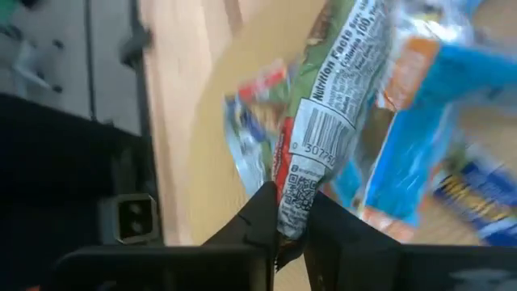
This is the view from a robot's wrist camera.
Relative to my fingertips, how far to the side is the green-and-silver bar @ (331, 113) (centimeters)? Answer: 1.3 cm to the right
